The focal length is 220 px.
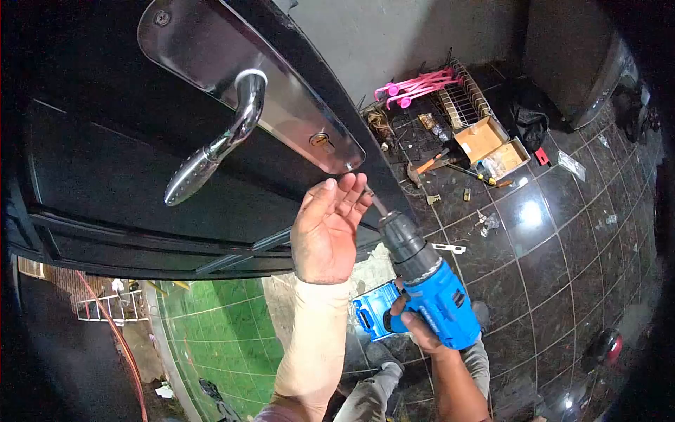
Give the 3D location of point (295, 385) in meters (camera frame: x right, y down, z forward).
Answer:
(-0.061, 0.241, 0.228)

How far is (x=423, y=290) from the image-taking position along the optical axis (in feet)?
0.631

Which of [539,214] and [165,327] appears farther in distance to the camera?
[165,327]

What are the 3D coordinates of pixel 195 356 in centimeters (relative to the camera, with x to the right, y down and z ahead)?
(-155.3, 153.9, 156.6)

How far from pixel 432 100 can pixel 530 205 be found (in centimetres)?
78.4

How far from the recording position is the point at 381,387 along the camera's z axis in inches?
23.07

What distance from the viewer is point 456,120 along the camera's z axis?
94.5cm

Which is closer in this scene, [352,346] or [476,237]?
[476,237]

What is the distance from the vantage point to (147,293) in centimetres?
185.1

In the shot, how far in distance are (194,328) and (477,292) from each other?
95.15 inches

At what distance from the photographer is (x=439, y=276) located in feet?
0.619

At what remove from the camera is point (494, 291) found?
786mm

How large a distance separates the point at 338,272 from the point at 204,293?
1.907 metres

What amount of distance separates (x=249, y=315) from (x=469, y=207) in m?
1.558

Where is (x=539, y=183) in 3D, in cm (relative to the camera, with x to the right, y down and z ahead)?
(107.6, -16.4, 77.7)

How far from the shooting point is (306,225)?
0.225m

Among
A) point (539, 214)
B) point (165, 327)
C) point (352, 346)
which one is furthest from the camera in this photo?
point (165, 327)

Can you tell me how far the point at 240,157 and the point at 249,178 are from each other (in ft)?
0.129

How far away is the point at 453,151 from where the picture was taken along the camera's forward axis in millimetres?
972

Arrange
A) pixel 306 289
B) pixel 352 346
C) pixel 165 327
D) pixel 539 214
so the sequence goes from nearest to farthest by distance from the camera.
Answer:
pixel 306 289 < pixel 539 214 < pixel 352 346 < pixel 165 327

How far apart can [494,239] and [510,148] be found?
0.487 m

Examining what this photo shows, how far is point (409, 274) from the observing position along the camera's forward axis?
0.657 feet
